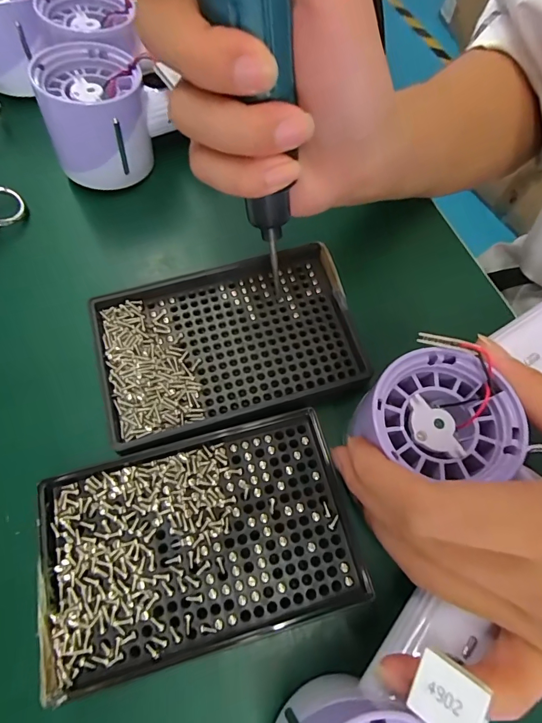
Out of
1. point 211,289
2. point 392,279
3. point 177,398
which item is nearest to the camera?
point 177,398

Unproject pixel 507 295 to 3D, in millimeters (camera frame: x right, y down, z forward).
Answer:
(214, -60, 365)

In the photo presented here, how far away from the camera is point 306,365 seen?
22.5 cm

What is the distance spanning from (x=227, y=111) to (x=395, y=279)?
0.169 metres

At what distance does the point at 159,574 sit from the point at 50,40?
363mm

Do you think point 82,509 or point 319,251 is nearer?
point 82,509

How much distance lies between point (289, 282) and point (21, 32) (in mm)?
260

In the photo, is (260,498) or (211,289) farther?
(211,289)

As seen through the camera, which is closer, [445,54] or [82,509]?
[82,509]

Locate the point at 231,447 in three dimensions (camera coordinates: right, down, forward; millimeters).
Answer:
(-20, 44, 205)

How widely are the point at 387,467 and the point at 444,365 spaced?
0.194 ft

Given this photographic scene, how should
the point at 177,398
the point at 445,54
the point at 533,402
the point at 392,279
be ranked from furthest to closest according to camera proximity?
the point at 445,54 > the point at 392,279 > the point at 177,398 > the point at 533,402

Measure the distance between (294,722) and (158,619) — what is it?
67 mm

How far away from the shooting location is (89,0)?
0.282 metres

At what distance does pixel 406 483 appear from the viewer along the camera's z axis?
0.147 m

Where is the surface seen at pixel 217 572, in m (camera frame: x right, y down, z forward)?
(-0.024, 0.095, 0.182)

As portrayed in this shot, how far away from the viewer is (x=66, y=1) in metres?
0.277

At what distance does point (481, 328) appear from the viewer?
0.822 ft

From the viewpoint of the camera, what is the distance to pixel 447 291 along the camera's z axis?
10.57 inches

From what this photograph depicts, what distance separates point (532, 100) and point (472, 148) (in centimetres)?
6.2

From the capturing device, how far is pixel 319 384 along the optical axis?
0.221 metres

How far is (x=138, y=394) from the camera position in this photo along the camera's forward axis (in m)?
0.208

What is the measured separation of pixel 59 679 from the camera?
0.535 feet
